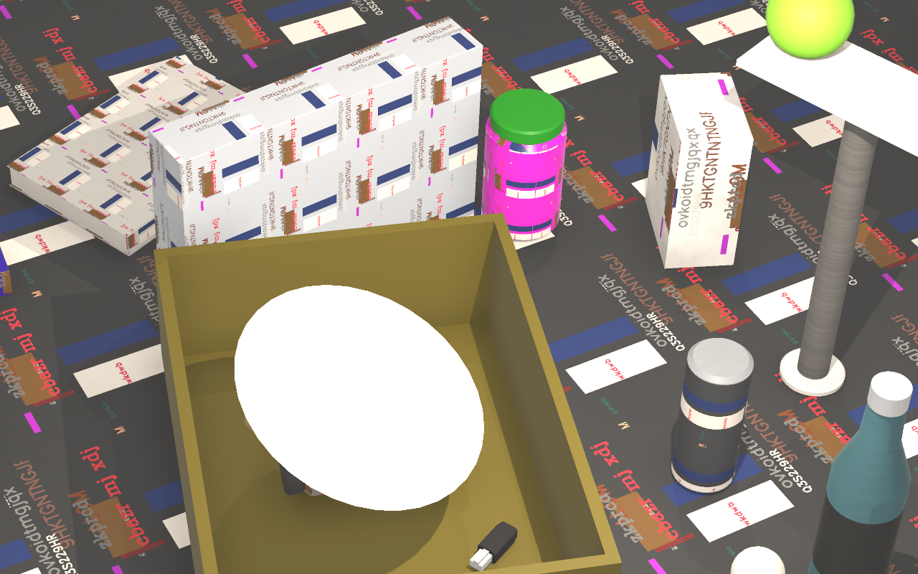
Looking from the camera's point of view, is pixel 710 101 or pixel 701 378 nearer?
pixel 701 378

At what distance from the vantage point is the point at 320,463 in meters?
1.663

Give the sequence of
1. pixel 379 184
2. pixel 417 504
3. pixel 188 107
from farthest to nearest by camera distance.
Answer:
1. pixel 188 107
2. pixel 379 184
3. pixel 417 504

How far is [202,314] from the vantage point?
1878 mm

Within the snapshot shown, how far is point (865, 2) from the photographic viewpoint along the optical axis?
2351 mm

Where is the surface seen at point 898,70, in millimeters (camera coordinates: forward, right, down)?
(1728, 347, -171)

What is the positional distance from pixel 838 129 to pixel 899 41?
174 mm

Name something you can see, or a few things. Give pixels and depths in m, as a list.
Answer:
- box [328,146]: 1.886 m
- can [711,414]: 1.746 m

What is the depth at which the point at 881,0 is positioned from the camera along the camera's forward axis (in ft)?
7.728

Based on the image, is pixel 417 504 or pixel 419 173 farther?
pixel 419 173

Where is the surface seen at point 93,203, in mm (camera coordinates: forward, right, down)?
(2021, -337, -77)

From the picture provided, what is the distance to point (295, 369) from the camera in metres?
1.714

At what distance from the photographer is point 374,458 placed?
1.693 metres

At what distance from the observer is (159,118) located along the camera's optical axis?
2.119 meters

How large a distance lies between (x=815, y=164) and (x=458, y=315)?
42.7cm

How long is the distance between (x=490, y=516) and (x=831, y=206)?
14.79 inches

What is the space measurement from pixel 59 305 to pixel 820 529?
0.709 m

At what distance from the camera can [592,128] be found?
2.170 meters
